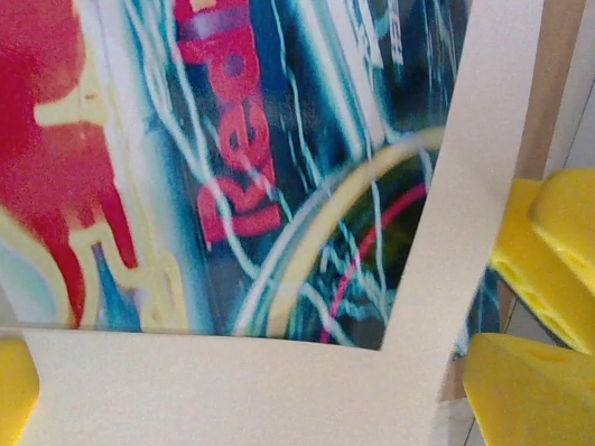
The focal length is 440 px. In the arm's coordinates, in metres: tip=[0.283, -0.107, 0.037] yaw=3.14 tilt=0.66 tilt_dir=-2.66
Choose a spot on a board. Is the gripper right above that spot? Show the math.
Board: at (561, 34)
Spot straight below the gripper: (192, 319)
Error right in the picture ≈ 0.185 m
Error up in the picture ≈ 0.085 m
Picture right, in the arm's axes = (cos(yaw), sin(yaw)) = (cos(3.14), sin(3.14)) = (-1.000, 0.002)
Picture up, in the arm's axes = (-sin(yaw), cos(yaw)) = (-0.002, -1.000)
Move = error right × picture right + error up × picture up = 0.185 × (-1.000, 0.002) + 0.085 × (-0.002, -1.000) = (-0.185, -0.085) m
Target = tip + move = (0.283, -0.107) + (-0.185, -0.085) = (0.098, -0.192) m
Length of the move = √((-0.185)² + (-0.085)²) = 0.204 m
Lined up (within 0.02 m)? 0.204 ≥ 0.02, so no
